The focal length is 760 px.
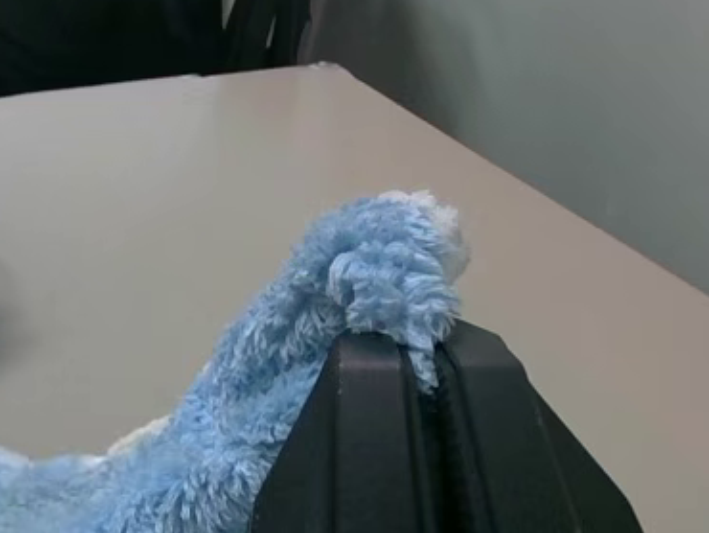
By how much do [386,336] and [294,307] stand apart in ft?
0.07

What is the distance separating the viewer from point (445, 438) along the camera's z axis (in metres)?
0.07

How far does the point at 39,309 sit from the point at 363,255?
408 mm

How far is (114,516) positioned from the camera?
0.10 metres

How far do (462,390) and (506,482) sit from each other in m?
0.01

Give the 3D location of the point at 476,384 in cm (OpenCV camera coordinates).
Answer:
(1.2, 1.2, 7.7)

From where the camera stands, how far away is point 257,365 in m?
0.10

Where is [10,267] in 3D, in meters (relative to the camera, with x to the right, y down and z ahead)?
(-0.223, 0.001, 0.480)

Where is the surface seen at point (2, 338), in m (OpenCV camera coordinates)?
(-0.203, 0.042, 0.429)

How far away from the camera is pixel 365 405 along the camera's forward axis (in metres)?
0.07

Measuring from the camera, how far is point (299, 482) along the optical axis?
0.07 metres

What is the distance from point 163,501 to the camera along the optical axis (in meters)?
0.10

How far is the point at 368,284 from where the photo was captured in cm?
9.1

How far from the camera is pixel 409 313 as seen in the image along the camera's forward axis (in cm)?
8.7

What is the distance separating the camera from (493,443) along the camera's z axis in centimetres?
7.0
